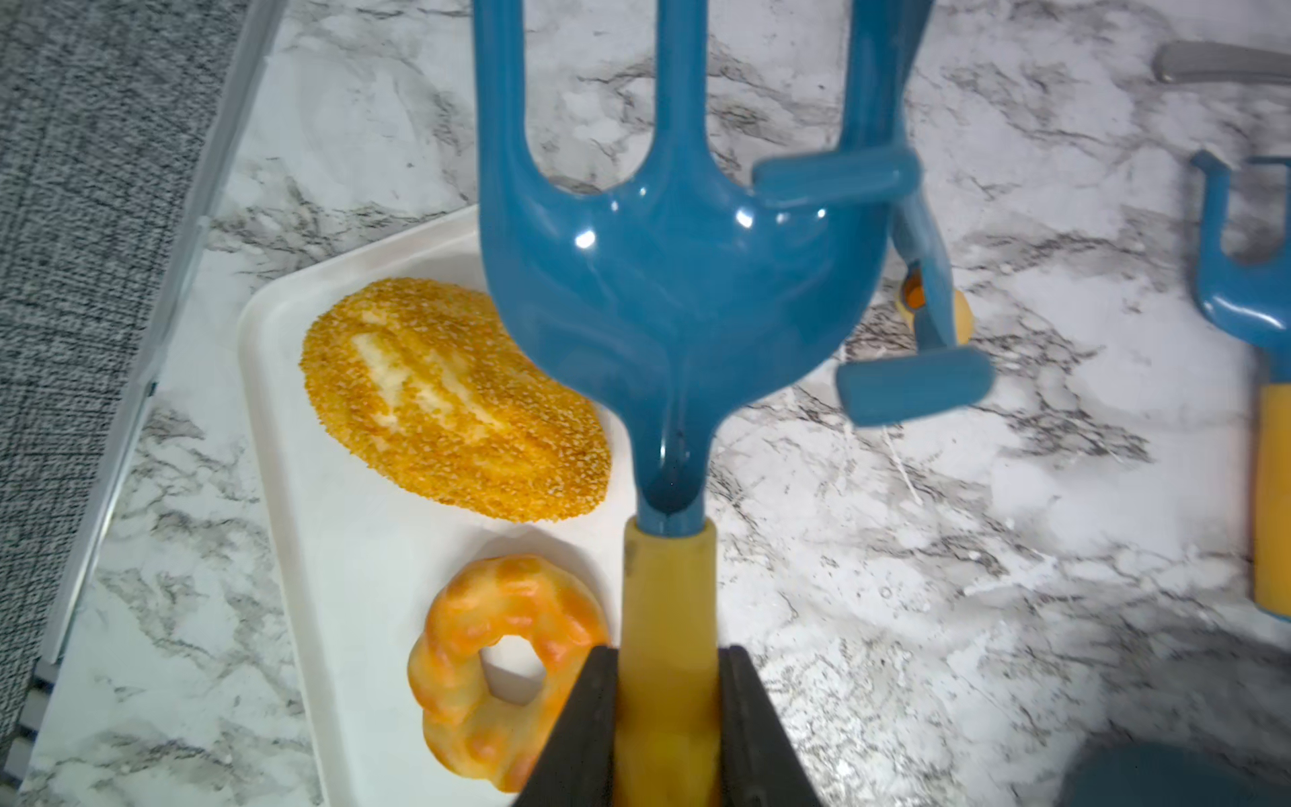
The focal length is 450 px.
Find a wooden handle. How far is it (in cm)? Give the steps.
Pixel: (670, 704)
Opposite edges: (619, 663), (717, 664)
Size in pixels = sqrt((717 - 619)^2 + (664 - 663)^2) = 98 px
True size: about 1.6 cm
Distance = focal length * true size / size in pixels = 450 * 1.6 / 98 = 7.3 cm
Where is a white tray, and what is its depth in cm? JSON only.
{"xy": [370, 547], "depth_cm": 24.6}
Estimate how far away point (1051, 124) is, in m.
0.23
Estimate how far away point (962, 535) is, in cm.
22.9
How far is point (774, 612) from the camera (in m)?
0.23
